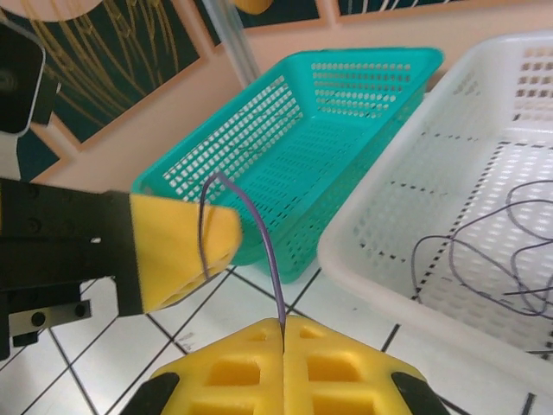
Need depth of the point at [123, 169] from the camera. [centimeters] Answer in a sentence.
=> The estimated depth of the point at [123, 169] from the camera is 67.4 cm.
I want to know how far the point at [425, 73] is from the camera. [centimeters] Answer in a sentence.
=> The point at [425, 73] has a depth from the camera of 37.2 cm.
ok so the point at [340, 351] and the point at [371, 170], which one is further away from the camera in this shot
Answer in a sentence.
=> In this photo, of the point at [340, 351] and the point at [371, 170], the more distant one is the point at [371, 170].
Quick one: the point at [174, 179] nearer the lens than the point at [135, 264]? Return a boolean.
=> false
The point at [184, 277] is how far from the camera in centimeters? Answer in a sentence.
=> The z-distance from the camera to the point at [184, 277] is 15.0 cm.
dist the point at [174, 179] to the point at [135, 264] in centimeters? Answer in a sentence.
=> The point at [174, 179] and the point at [135, 264] are 32.5 cm apart.
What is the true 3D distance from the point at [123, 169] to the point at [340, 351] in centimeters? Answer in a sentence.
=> The Euclidean distance from the point at [123, 169] to the point at [340, 351] measures 69.0 cm.
